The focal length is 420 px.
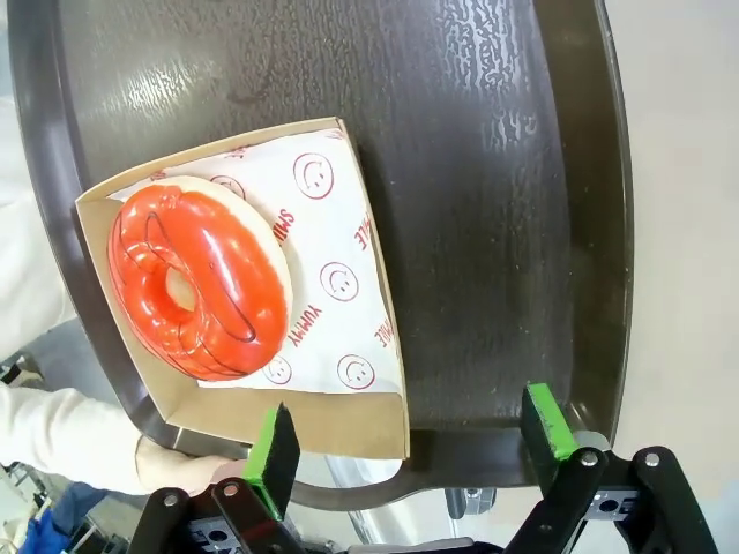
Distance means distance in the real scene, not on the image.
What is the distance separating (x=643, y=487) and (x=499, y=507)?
1.661 feet

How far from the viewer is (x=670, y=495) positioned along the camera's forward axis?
0.242 feet

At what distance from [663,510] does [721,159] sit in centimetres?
36.3

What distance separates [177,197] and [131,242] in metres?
0.03

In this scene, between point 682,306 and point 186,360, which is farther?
point 682,306

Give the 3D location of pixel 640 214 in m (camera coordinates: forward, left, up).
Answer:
(0.318, -0.244, 0.062)

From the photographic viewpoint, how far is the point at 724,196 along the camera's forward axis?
0.928ft

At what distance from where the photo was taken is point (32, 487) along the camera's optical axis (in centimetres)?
372.1

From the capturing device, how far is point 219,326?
0.491 feet

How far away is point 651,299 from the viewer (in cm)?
34.4

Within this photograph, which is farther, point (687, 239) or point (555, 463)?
point (687, 239)

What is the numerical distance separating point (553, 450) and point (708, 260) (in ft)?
1.15

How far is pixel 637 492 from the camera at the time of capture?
84 millimetres

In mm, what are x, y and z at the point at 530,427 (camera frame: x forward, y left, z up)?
(130, -55, -50)

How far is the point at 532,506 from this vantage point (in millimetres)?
488

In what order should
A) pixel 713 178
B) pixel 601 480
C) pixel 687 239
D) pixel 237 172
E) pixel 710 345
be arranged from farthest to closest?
pixel 710 345 → pixel 687 239 → pixel 713 178 → pixel 237 172 → pixel 601 480

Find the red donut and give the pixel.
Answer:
[199,283]

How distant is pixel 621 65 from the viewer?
273 mm

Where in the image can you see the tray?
[485, 172]
